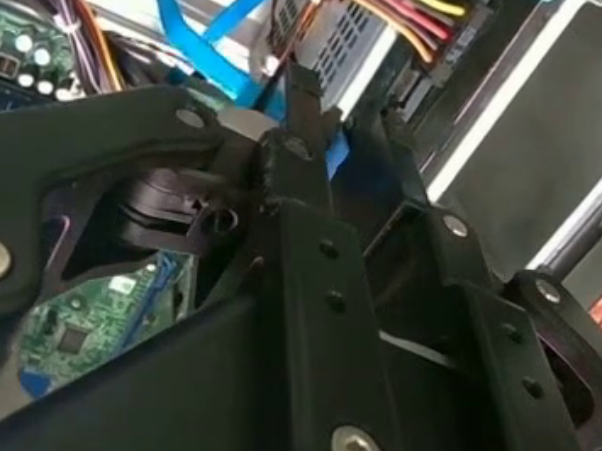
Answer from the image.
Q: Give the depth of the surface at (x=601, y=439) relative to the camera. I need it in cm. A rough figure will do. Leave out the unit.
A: 10
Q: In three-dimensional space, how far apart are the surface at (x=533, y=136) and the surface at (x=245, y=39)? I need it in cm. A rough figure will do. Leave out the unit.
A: 15
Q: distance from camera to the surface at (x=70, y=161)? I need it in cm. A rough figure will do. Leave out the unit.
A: 9
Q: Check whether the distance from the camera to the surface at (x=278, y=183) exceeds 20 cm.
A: No
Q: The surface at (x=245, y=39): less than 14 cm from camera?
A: No
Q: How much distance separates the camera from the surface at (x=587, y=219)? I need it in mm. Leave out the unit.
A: 212
